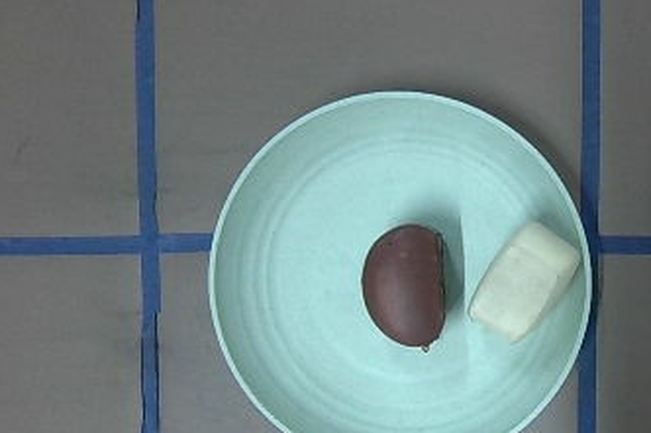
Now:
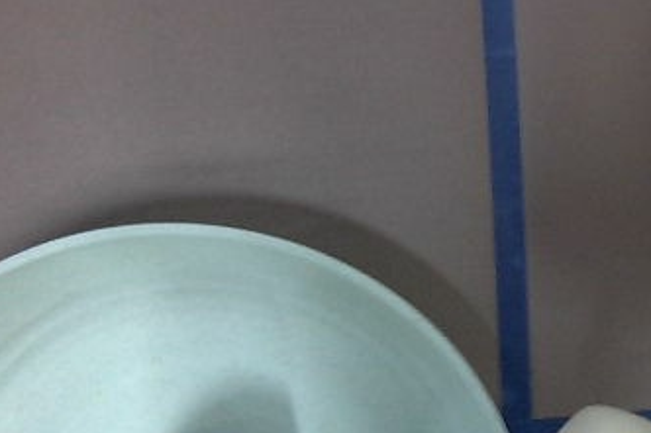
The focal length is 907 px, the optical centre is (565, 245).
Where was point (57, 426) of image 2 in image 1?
[331, 213]
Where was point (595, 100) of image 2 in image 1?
[643, 47]
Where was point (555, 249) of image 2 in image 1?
[616, 132]
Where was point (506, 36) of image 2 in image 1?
[595, 9]
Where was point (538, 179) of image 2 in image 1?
[608, 91]
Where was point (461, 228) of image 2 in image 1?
[563, 116]
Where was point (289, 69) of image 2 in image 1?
[475, 22]
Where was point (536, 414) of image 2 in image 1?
[599, 231]
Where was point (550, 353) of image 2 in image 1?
[609, 194]
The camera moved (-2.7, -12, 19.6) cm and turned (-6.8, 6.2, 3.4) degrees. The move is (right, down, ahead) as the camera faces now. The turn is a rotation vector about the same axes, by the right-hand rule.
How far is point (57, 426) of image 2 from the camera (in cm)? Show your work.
Match in image 1: (331, 213)
Lens distortion: small
With the camera's turn undone = (331, 213) rotated by (6.8, -6.2, -3.4) degrees = (215, 119)
Shift in y = 119 - 426 = -307 px
Pixels from centre = 119 - 245 = -126 px
Depth = (focal length * move down - pixels from centre * move ahead) / shift = (907 * (-12) - (-126) * 19.6) / (-307) = (-10884 - (-2469.6)) / (-307) = -8414.4 / (-307) = 27.4 cm
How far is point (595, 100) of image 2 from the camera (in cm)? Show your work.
Match in image 1: (643, 47)
Lens distortion: small
With the camera's turn undone = (643, 47) rotated by (6.8, -6.2, -3.4) degrees = (530, -70)
Shift in y = -70 - 100 = -170 px
Pixels from centre = -70 - 245 = -315 px
Depth = (focal length * move down - pixels from centre * move ahead) / shift = (907 * (-12) - (-315) * 19.6) / (-170) = (-10884 - (-6174)) / (-170) = -4710 / (-170) = 27.7 cm
